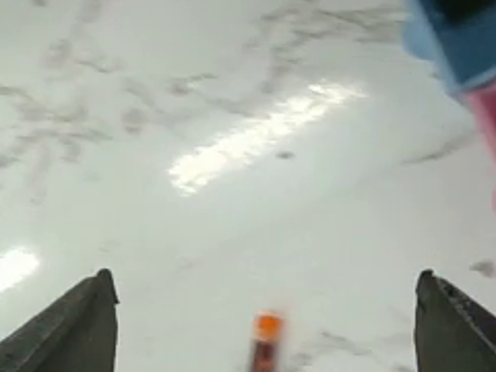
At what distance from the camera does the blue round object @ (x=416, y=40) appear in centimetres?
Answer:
around 31.1 cm
